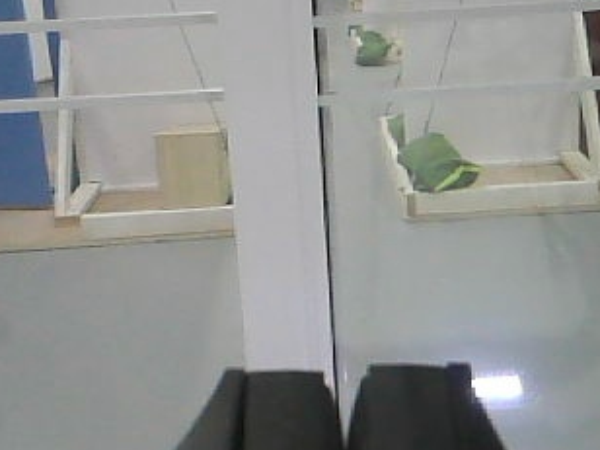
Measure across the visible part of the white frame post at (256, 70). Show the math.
Actual size ≈ 7.7 cm
Endpoints: (223, 73), (314, 66)
Size in pixels = √((314 − 223)² + (73 − 66)²) = 91 px
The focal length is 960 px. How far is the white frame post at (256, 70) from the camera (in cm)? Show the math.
Depth = focal length × actual size ÷ size in pixels = 960 × 7.7 ÷ 91 = 81.2 cm
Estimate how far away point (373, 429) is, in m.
0.10
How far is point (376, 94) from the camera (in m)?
0.83
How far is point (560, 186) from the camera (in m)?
0.87
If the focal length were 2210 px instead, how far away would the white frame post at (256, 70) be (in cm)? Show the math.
Depth = focal length × actual size ÷ size in pixels = 2210 × 7.7 ÷ 91 = 187.0 cm
